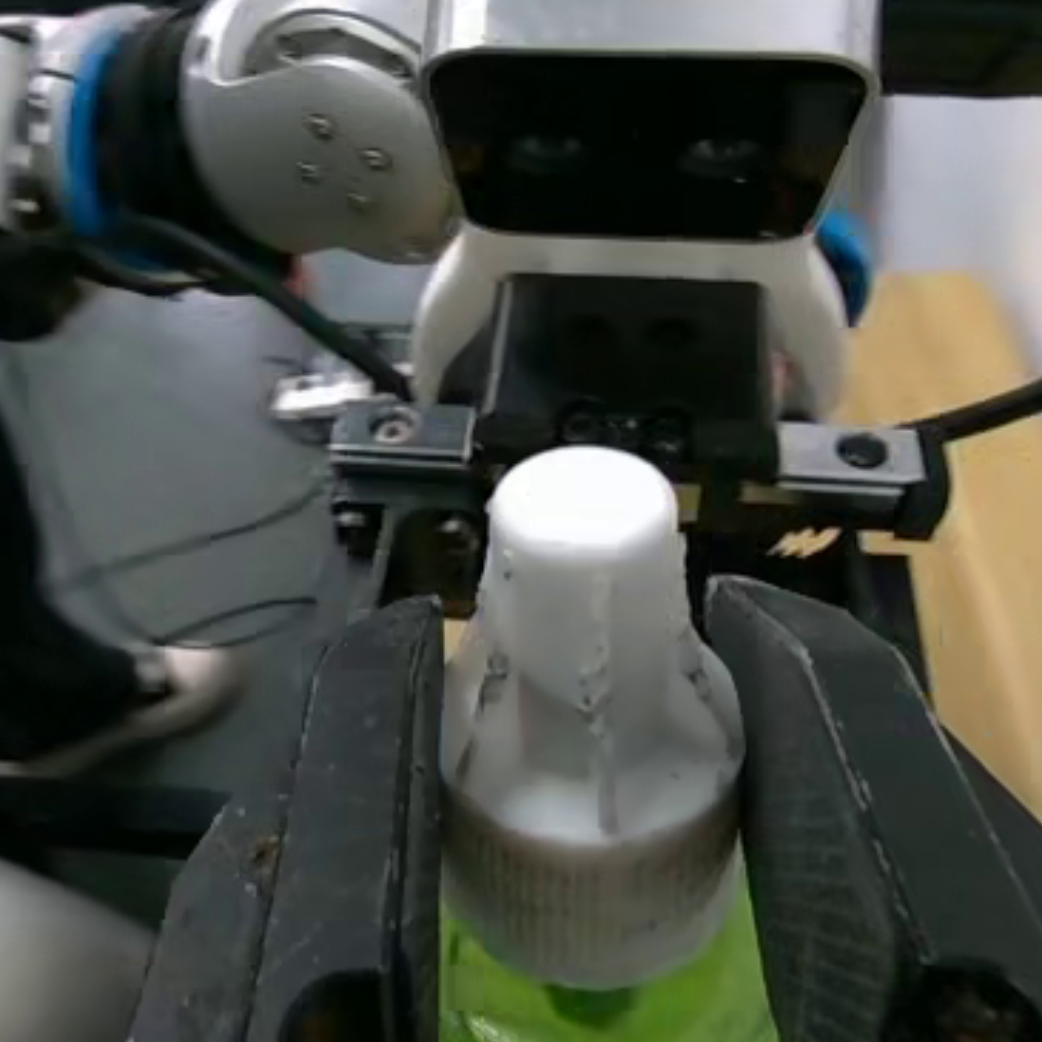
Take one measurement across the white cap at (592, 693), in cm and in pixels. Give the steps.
Physical size ≈ 4.4 cm
Opposite edges: (592, 448), (592, 986)
Apparent size = 986 - 448 = 538 px
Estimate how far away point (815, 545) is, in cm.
14.4
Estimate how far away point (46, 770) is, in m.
0.995
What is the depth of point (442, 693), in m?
0.085
